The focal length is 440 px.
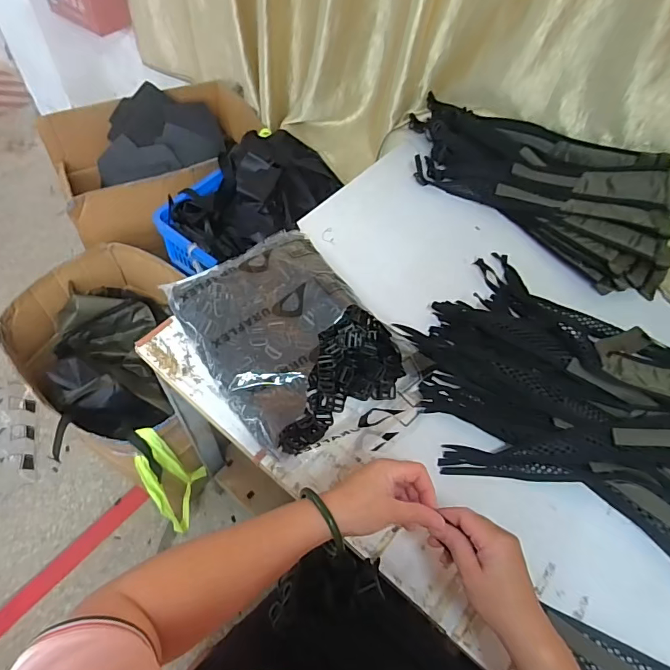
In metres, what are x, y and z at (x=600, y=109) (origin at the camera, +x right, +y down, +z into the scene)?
(0.481, -0.411, 0.862)

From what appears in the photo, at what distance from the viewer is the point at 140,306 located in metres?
1.166

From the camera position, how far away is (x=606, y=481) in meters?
0.584

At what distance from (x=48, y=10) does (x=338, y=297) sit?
67.07 inches

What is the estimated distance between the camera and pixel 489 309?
2.333 feet

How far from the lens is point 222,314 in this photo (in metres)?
0.632

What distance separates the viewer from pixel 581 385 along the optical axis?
2.056 ft

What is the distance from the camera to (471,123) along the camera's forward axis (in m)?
0.929

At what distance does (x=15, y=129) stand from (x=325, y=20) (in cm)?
185.5

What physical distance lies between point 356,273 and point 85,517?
3.372 feet

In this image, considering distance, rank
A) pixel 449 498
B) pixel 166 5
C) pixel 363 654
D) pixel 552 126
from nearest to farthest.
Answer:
pixel 363 654, pixel 449 498, pixel 552 126, pixel 166 5

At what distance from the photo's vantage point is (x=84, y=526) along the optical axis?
44.88 inches

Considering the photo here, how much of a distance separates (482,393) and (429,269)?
0.262m

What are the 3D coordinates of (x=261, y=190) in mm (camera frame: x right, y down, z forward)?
(-184, -349, 1065)

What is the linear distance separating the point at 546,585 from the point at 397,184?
71.7 centimetres

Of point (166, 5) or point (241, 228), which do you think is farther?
point (166, 5)

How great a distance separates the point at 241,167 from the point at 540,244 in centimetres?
70.6

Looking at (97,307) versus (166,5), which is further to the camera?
(166,5)

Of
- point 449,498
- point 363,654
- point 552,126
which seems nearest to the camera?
point 363,654

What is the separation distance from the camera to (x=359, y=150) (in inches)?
46.67

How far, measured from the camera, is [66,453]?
4.024ft

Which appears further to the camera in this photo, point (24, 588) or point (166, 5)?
point (166, 5)

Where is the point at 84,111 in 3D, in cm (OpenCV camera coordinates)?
(-73.6, -65.4, 124.5)
